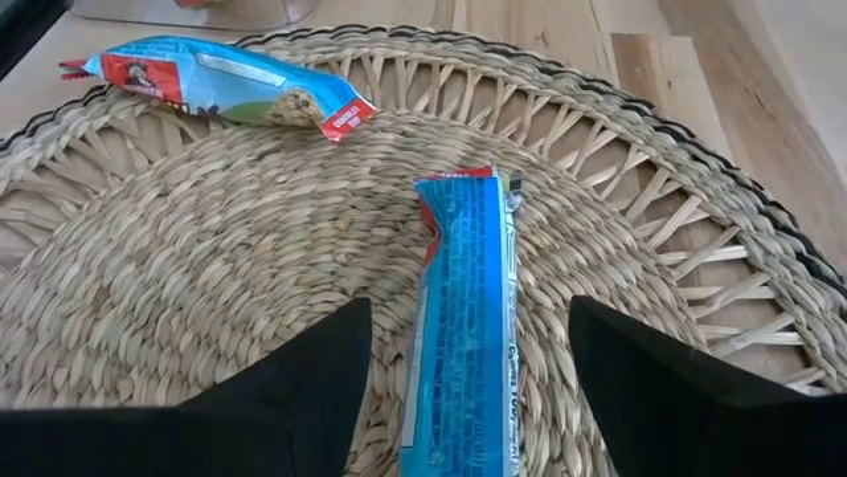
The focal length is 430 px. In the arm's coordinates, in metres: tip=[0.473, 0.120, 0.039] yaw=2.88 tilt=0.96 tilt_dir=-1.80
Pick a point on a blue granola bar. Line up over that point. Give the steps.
Blue granola bar: pixel (459, 318)
Where the gripper would land: (469, 328)
Offset right in the image ≈ -0.003 m
Offset up in the image ≈ 0.002 m
Image right, in the arm's axes = (cos(yaw), sin(yaw)) = (cos(2.88), sin(2.88)) = (-0.966, 0.259)
Image up, in the arm's axes = (-sin(yaw), cos(yaw)) = (-0.259, -0.966)
Move = offset right × image right + offset up × image up = -0.003 × (-0.966, 0.259) + 0.002 × (-0.259, -0.966) = (0.002, -0.003) m
New position = tip + move = (0.473, 0.120) + (0.002, -0.003) = (0.475, 0.117) m
Length of the move = √(0.002² + (-0.003)²) = 0.004 m
Already lined up (within 0.02 m)? 0.004 < 0.02, so yes
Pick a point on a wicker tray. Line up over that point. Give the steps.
Wicker tray: pixel (199, 265)
Where the gripper would land: (469, 328)
Offset right in the image ≈ -0.098 m
Offset up in the image ≈ 0.035 m
Image right, in the arm's axes = (cos(yaw), sin(yaw)) = (cos(2.88), sin(2.88)) = (-0.966, 0.259)
Image up, in the arm's axes = (-sin(yaw), cos(yaw)) = (-0.259, -0.966)
Move = offset right × image right + offset up × image up = -0.098 × (-0.966, 0.259) + 0.035 × (-0.259, -0.966) = (0.086, -0.059) m
New position = tip + move = (0.473, 0.120) + (0.086, -0.059) = (0.559, 0.061) m
Length of the move = √(0.086² + (-0.059)²) = 0.104 m
Already lined up (within 0.02 m)? 0.104 ≥ 0.02, so no
